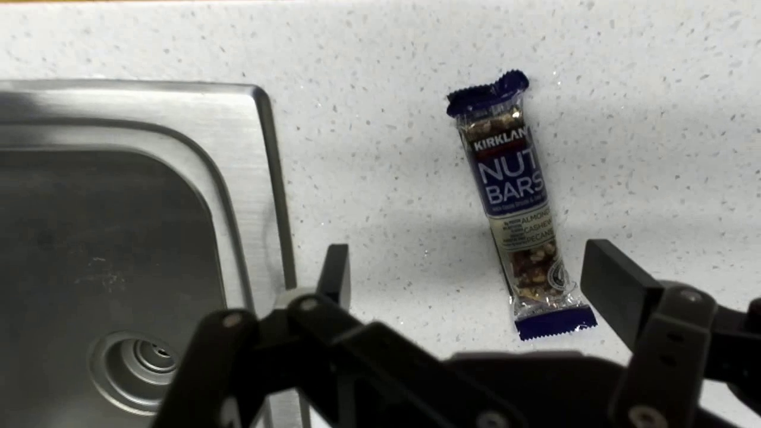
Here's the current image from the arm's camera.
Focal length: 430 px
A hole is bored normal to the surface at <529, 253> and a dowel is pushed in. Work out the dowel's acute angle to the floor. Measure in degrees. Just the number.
81
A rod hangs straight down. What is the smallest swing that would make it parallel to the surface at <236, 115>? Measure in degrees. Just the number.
88
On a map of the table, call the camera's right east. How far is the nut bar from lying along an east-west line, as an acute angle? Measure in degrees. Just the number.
69
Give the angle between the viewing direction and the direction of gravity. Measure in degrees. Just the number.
23
